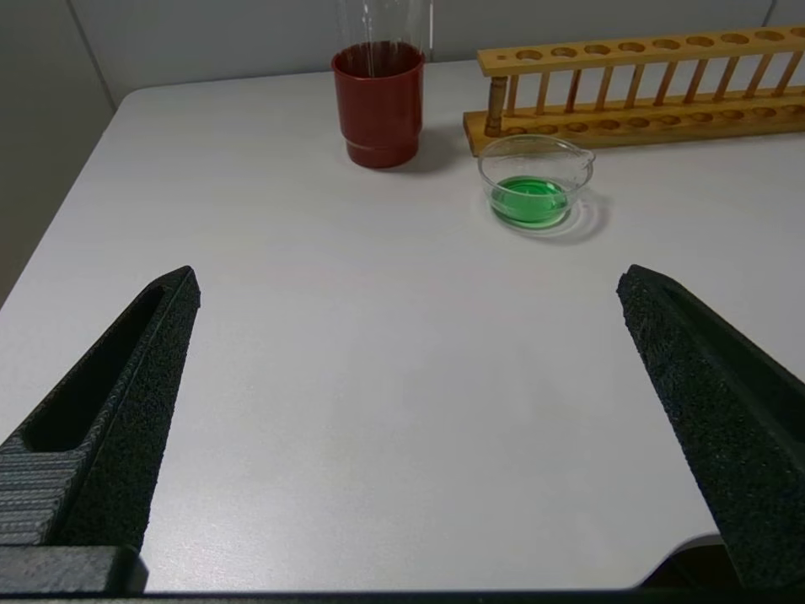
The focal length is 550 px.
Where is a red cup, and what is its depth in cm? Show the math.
Location: (364, 99)
Endpoints: (378, 42), (378, 167)
Span in pixels = 167 - 42 = 125 px
Actual span: about 11.1 cm
Distance from the camera = focal length * actual span / span in pixels = 550 * 11.1 / 125 = 48.8 cm
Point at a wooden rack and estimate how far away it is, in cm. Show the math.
Location: (687, 116)
Endpoints: (686, 35), (694, 139)
Span in pixels = sqrt((694 - 686)^2 + (139 - 35)^2) = 104 px
Actual span: about 9.3 cm
Distance from the camera = focal length * actual span / span in pixels = 550 * 9.3 / 104 = 49.2 cm
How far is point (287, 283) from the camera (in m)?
0.410
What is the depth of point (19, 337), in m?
0.393
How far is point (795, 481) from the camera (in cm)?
7.1
